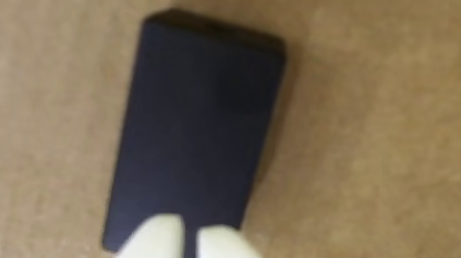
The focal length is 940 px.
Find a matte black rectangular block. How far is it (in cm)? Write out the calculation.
Pixel: (206, 75)
Endpoints: (123, 125), (259, 154)
Span in the image = √((259 − 123)² + (154 − 125)²) = 139 px
Physical span ≈ 1.8 cm
Depth = focal length × physical span ÷ span in the image = 940 × 1.8 ÷ 139 = 12.2 cm
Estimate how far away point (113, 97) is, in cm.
13.9
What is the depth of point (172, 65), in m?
0.119
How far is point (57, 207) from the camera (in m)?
0.146
